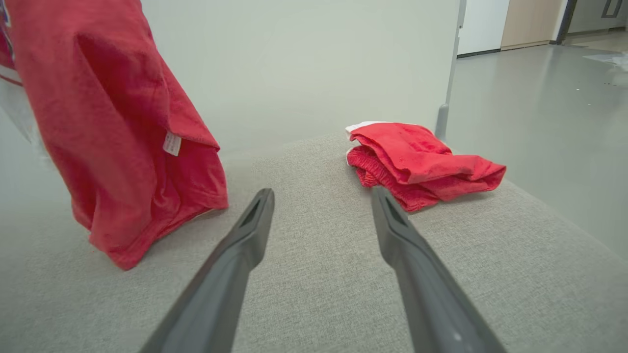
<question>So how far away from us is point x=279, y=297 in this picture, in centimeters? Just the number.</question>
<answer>20.6</answer>
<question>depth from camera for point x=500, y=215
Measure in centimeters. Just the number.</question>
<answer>25.6</answer>
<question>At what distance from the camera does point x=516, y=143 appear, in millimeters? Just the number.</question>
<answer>1412</answer>
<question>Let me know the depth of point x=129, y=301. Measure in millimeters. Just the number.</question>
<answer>214</answer>
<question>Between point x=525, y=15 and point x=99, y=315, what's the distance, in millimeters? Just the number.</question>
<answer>4307</answer>
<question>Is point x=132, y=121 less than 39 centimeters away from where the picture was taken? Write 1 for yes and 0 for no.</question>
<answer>1</answer>
